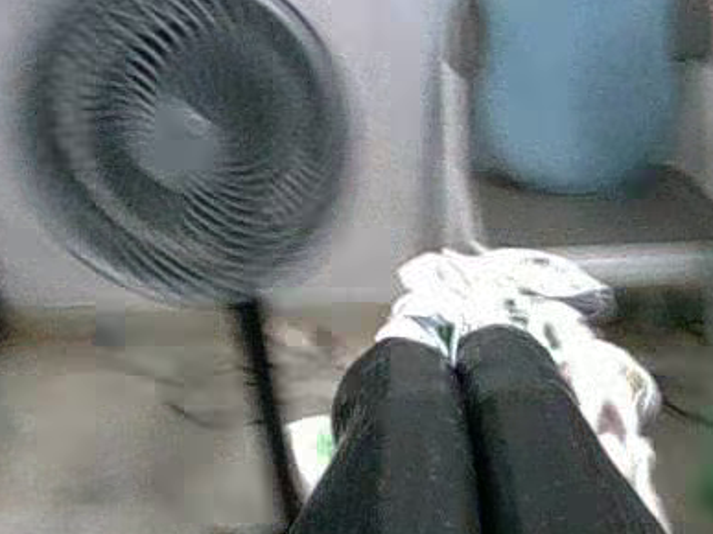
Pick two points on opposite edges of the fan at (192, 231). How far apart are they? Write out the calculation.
True span ≈ 20.3 cm
Endpoints: (45, 211), (310, 248)
Apparent span = √((310 − 45)² + (248 − 211)²) = 268 px
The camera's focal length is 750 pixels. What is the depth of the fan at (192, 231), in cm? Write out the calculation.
Distance = focal length × true span ÷ apparent span = 750 × 20.3 ÷ 268 = 56.8 cm
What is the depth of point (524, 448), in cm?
6.8
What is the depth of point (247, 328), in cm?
76.9
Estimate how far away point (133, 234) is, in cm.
58.5
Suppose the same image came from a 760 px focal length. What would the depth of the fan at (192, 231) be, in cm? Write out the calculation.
Distance = focal length × true span ÷ apparent span = 760 × 20.3 ÷ 268 = 57.6 cm
